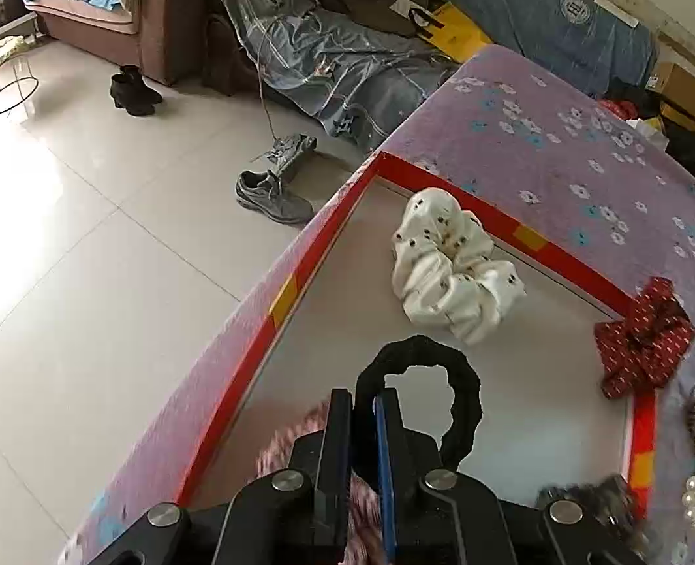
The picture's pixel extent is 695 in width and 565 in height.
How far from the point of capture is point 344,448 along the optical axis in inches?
3.63

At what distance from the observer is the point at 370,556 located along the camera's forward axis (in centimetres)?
14.3

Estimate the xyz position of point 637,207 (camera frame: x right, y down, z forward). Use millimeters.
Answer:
(363, -99, 404)

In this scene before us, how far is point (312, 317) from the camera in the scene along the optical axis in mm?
221

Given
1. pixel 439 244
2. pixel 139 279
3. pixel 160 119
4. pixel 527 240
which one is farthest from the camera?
pixel 160 119

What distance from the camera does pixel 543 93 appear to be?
49.1cm

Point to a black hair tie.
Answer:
(432, 382)

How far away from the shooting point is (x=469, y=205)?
0.28m

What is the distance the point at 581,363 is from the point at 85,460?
3.441 feet

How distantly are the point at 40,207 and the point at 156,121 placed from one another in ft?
1.91

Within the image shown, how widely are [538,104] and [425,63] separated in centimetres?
83.6

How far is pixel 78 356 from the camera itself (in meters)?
0.90

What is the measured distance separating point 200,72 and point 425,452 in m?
1.91

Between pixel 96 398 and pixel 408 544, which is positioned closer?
pixel 408 544

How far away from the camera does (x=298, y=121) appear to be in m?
1.51

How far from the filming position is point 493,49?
0.54 meters

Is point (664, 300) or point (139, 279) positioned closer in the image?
point (664, 300)

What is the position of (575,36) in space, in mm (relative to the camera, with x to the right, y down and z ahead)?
(846, -946, 1129)
